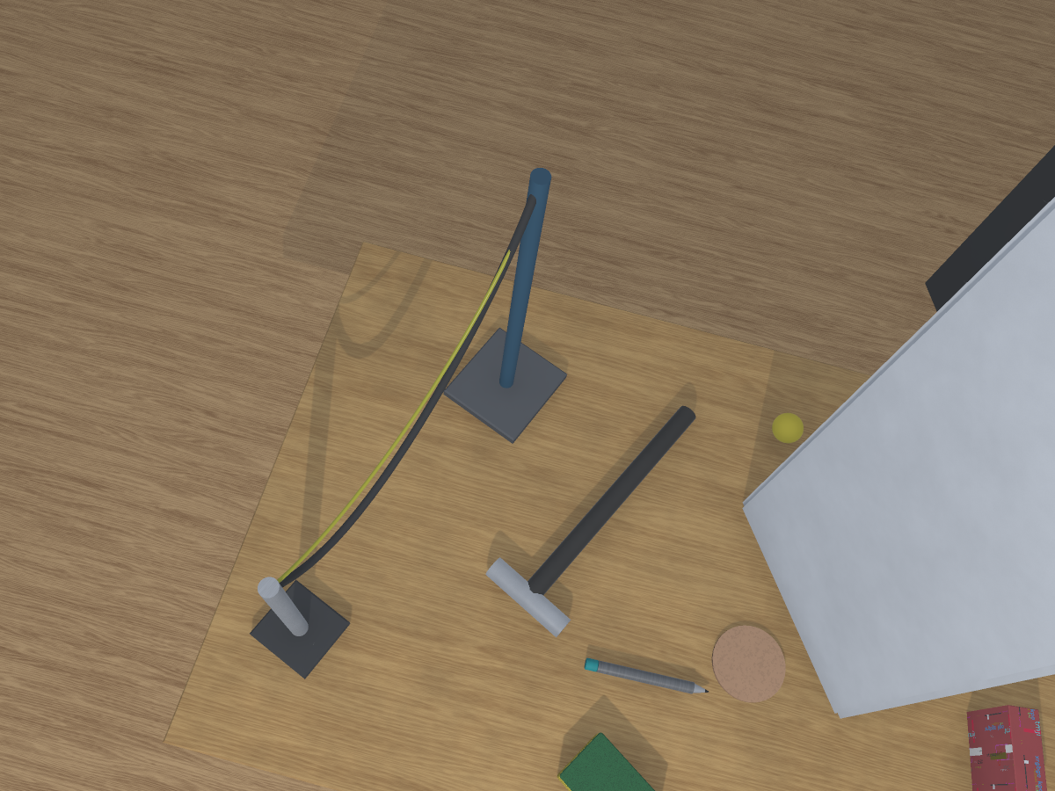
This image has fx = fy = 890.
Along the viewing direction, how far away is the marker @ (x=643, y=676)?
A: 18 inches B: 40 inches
B

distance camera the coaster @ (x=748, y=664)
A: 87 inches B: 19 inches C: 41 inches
C

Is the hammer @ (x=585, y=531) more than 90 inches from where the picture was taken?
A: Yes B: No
B

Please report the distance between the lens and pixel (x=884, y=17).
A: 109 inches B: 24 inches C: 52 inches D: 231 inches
A

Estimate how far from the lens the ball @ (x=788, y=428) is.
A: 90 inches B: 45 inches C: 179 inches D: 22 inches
B

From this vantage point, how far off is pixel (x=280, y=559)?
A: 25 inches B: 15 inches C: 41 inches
C

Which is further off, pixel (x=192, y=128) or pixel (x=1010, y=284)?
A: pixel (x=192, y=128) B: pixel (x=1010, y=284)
A

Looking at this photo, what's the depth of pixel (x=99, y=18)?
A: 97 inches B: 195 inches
A

